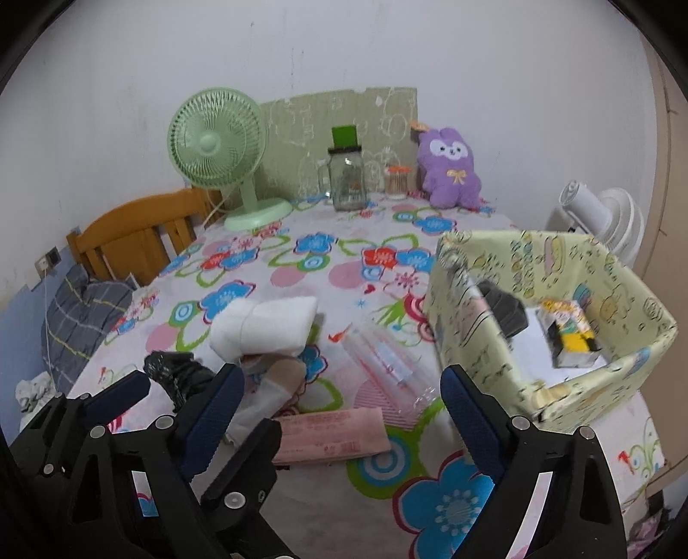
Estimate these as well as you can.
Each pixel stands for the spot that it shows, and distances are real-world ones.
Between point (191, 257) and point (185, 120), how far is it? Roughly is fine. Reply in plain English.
A string stretched from point (185, 120) to point (191, 257) would measure 28 cm.
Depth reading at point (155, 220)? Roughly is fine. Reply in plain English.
Seen from the camera, point (155, 220) lies at a depth of 69 cm.
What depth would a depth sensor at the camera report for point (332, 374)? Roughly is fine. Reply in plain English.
Point (332, 374) is at a depth of 23 cm.
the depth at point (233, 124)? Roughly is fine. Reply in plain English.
Seen from the camera, point (233, 124) lies at a depth of 38 cm.
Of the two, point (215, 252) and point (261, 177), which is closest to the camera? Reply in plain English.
Of point (215, 252) and point (261, 177), the shallower in depth is point (215, 252).
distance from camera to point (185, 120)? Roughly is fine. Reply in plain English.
The picture puts point (185, 120) at a depth of 36 cm.
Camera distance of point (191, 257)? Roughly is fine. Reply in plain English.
The camera sees point (191, 257) at a depth of 47 cm.
